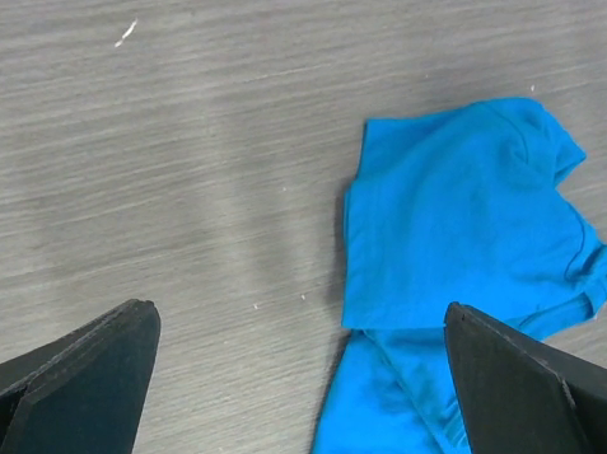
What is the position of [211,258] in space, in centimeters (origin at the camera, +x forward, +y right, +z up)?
(34.5, -6.3, -2.2)

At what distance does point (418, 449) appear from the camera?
14.34 inches

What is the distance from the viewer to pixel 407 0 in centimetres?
38.2

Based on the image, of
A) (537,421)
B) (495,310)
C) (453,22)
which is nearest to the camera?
(537,421)

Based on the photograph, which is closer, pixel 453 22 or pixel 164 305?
pixel 164 305

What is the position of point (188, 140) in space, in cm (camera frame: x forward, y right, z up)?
(34.5, -7.8, 5.8)

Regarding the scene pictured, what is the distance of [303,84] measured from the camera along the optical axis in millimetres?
363

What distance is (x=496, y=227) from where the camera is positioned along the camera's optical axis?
32.9 centimetres

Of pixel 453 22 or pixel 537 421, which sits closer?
pixel 537 421

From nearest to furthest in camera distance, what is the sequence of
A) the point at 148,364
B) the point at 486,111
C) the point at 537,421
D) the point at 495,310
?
1. the point at 537,421
2. the point at 148,364
3. the point at 495,310
4. the point at 486,111

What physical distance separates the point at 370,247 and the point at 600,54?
27.0 cm

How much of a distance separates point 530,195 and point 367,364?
0.530ft

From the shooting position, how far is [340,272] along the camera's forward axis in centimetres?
36.4

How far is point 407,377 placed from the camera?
345 millimetres

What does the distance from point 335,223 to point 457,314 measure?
22.7cm

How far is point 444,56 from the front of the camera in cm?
38.7

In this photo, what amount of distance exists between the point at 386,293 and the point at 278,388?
0.346 ft

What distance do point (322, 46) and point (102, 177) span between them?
0.179 m

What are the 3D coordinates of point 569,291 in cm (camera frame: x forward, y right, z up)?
(34.9, 18.9, -4.6)

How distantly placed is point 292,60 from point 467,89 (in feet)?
0.456

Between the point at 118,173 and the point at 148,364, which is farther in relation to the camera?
the point at 118,173

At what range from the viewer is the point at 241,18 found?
13.98 inches

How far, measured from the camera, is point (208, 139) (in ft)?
1.139
